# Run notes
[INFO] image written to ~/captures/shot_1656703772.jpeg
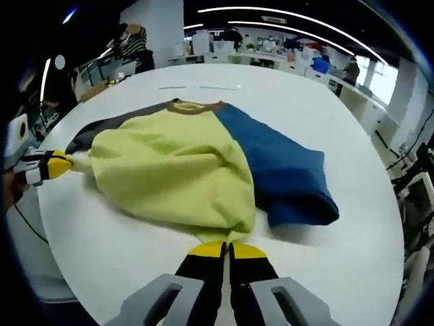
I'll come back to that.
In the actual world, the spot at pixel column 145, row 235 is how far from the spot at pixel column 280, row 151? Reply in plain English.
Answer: The spot at pixel column 280, row 151 lies at a distance from the spot at pixel column 145, row 235 of about 18.7 cm.
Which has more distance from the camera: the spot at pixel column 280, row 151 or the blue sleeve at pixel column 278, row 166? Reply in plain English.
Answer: Of the blue sleeve at pixel column 278, row 166 and the spot at pixel column 280, row 151, the one sitting further away is the spot at pixel column 280, row 151.
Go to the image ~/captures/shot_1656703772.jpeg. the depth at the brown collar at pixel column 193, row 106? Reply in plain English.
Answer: The distance from the camera to the brown collar at pixel column 193, row 106 is 27.5 cm.
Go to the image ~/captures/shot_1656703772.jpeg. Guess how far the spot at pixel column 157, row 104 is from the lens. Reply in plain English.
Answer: The spot at pixel column 157, row 104 sits 31.0 cm from the camera.
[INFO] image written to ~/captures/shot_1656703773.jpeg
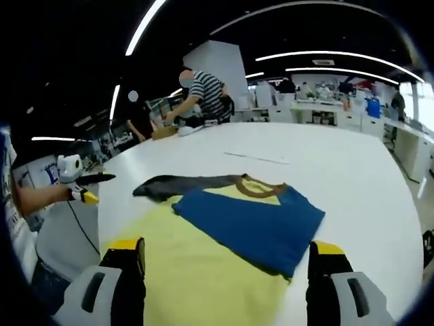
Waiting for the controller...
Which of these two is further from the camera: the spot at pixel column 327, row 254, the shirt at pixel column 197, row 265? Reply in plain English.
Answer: Of the spot at pixel column 327, row 254 and the shirt at pixel column 197, row 265, the more remote from the camera is the shirt at pixel column 197, row 265.
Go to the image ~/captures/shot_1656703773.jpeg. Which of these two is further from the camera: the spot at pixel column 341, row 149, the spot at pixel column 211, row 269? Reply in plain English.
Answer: Ranking the spot at pixel column 341, row 149 and the spot at pixel column 211, row 269 by depth, the farther comes out as the spot at pixel column 341, row 149.
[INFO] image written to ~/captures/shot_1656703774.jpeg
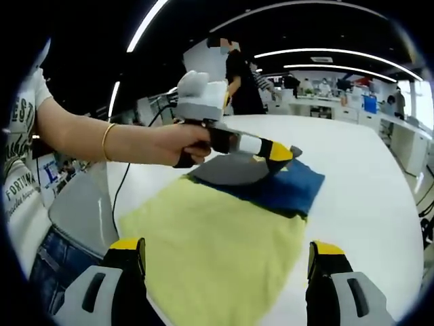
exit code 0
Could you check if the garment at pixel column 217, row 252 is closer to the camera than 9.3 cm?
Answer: Nope.
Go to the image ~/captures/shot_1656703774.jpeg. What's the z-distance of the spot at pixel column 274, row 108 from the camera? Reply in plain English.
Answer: Along the camera's viewing axis, the spot at pixel column 274, row 108 is 219.4 cm out.
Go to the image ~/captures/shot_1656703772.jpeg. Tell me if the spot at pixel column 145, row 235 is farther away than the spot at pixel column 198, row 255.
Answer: Yep.
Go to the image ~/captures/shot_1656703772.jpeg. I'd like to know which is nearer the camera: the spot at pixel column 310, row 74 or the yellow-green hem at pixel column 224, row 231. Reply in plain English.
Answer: From the camera's viewpoint, the closer of the spot at pixel column 310, row 74 and the yellow-green hem at pixel column 224, row 231 is the yellow-green hem at pixel column 224, row 231.
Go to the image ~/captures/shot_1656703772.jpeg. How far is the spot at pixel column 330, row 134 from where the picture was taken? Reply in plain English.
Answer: The scene depth at the spot at pixel column 330, row 134 is 23.0 cm.
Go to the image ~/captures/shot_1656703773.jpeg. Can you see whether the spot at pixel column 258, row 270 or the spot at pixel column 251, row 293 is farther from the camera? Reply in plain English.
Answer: From the camera's viewpoint, the farther of the spot at pixel column 258, row 270 and the spot at pixel column 251, row 293 is the spot at pixel column 258, row 270.
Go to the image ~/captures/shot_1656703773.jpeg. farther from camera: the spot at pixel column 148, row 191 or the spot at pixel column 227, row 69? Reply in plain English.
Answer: Of the spot at pixel column 148, row 191 and the spot at pixel column 227, row 69, the one sitting further away is the spot at pixel column 227, row 69.
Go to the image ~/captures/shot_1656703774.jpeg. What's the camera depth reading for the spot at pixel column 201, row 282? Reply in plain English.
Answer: Measured from the camera, the spot at pixel column 201, row 282 is 15.2 cm away.
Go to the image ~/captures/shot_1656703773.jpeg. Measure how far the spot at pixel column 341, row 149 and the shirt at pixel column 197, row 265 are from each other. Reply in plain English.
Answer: The estimated distance from the shirt at pixel column 197, row 265 to the spot at pixel column 341, row 149 is 62.7 cm.
